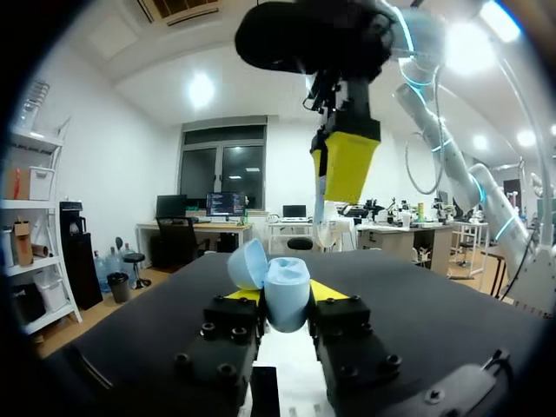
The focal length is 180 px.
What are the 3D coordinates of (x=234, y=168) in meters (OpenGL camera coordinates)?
(-0.845, 0.730, -2.878)

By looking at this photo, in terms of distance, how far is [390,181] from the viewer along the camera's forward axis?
2.654m

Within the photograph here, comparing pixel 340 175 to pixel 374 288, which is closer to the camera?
pixel 340 175

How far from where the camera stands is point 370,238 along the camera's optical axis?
5.192 feet

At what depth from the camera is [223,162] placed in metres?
2.873

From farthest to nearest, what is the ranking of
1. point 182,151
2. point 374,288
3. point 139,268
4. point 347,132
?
point 182,151
point 139,268
point 374,288
point 347,132

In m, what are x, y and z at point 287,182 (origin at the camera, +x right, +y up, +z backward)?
(0.014, 0.452, -2.787)

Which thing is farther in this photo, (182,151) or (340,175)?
(182,151)

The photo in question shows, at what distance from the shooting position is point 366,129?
79mm

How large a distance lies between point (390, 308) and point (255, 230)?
248.9 cm

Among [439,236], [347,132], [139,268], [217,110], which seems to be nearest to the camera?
[347,132]

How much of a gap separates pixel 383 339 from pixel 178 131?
3708mm

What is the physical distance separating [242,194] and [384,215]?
6.560 ft

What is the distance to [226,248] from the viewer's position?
7.046 feet

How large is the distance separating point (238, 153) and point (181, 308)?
294.5 cm

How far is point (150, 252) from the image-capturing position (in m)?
2.197

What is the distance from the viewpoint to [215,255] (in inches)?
24.15

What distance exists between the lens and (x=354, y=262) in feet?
1.693

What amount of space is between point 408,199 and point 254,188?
263.9cm

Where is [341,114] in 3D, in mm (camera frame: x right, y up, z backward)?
(27, 48, -77)

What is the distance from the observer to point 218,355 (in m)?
0.051

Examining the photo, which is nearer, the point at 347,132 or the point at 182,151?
the point at 347,132

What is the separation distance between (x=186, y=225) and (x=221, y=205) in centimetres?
77.3
